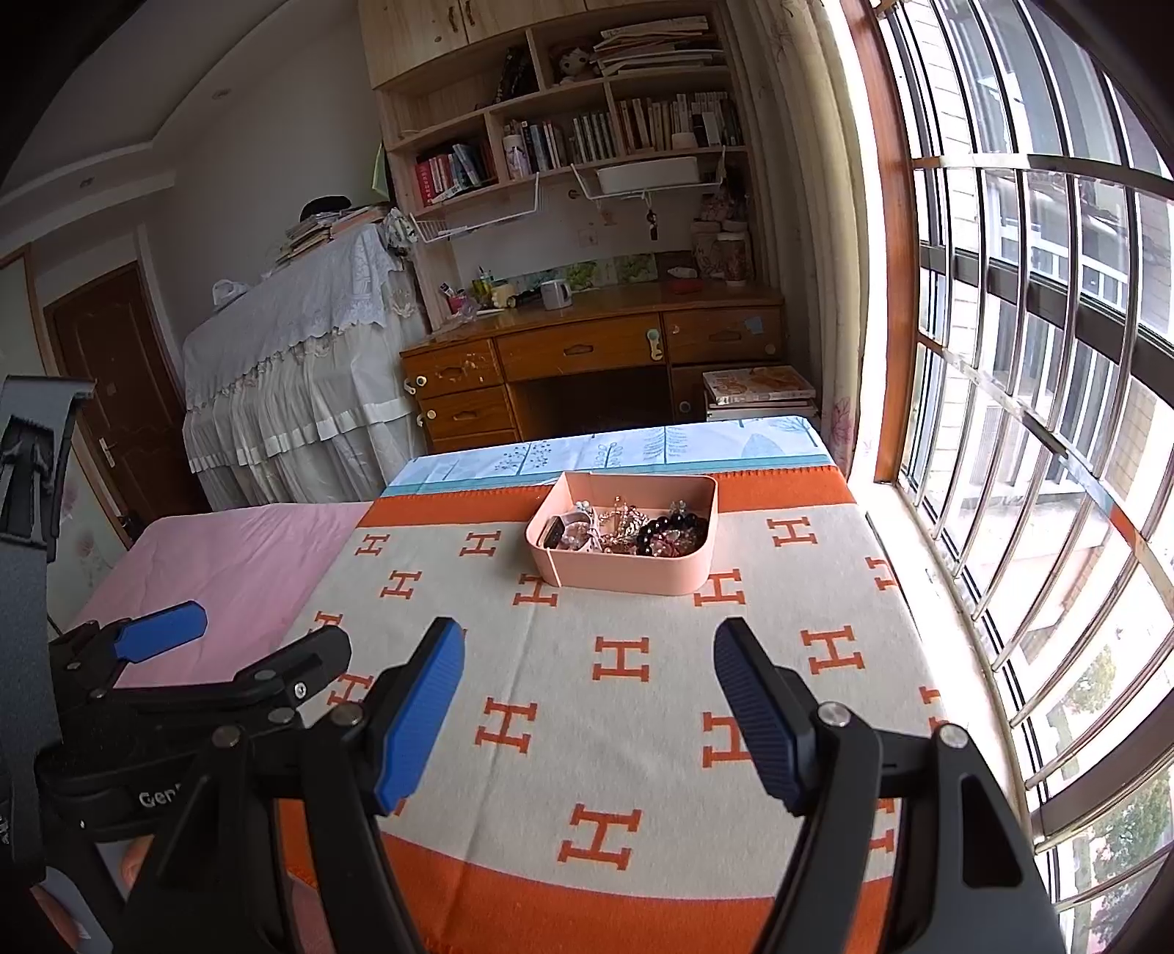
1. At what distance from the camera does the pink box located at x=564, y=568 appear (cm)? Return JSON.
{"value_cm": 41.7}
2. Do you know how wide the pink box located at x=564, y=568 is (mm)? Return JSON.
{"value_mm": 187}
